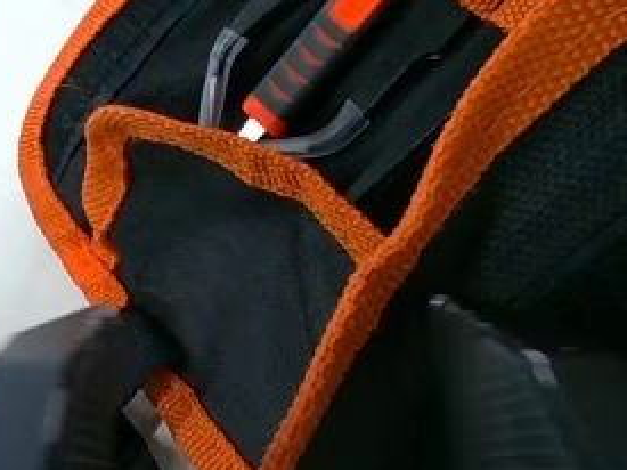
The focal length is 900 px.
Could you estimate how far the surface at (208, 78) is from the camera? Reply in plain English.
Maybe 16.6 cm.
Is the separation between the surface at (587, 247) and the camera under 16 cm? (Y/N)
Y
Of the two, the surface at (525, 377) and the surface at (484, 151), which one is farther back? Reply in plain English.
It's the surface at (484, 151).
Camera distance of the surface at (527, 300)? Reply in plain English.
Roughly 10.3 cm from the viewpoint.
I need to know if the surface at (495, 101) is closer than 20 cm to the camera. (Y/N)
Y
